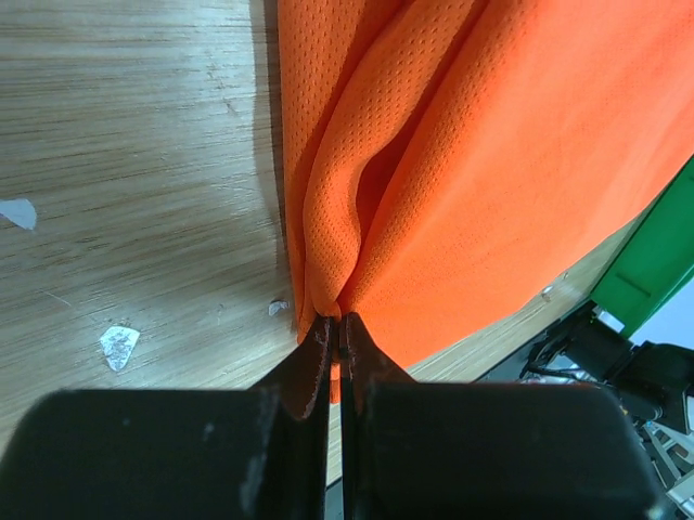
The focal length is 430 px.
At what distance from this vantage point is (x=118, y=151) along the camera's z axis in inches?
3.18

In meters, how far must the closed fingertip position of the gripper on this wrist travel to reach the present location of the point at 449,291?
0.066

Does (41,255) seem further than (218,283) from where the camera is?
No

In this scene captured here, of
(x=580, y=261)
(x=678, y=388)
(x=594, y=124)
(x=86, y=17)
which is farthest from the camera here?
(x=678, y=388)

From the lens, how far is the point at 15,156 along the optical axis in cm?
7.1

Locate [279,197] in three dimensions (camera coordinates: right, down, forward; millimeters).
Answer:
(-18, -17, 113)

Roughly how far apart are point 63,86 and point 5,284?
41 millimetres

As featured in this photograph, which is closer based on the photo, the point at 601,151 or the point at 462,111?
the point at 462,111

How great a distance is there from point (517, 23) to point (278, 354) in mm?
127

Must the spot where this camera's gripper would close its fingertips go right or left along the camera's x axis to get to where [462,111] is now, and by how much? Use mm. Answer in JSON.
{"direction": "right", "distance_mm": 32}

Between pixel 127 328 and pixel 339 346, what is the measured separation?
5.4cm

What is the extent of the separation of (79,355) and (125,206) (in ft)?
0.138

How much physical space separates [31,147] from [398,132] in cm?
7.8

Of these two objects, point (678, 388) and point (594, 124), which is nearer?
point (594, 124)

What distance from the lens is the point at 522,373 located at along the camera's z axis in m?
0.496

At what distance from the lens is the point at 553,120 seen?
0.521 ft

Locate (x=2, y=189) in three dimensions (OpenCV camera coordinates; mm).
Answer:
(-59, -13, 72)

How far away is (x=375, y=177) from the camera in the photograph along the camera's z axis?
12.1 centimetres

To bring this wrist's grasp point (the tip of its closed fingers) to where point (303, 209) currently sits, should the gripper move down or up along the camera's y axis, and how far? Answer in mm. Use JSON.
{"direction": "up", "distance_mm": 32}

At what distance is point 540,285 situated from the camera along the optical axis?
0.808ft

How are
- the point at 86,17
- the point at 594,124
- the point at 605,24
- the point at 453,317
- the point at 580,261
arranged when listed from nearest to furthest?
the point at 86,17
the point at 605,24
the point at 594,124
the point at 453,317
the point at 580,261

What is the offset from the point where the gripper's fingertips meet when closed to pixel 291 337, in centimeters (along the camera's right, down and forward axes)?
(-1.8, 0.9, 0.7)

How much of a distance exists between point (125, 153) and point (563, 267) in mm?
241

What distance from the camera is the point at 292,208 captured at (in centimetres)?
11.4

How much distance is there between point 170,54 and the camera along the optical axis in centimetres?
7.7

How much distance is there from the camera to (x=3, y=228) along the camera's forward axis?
76 millimetres

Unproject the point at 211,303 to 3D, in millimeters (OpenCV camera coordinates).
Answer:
(-39, 12, 121)
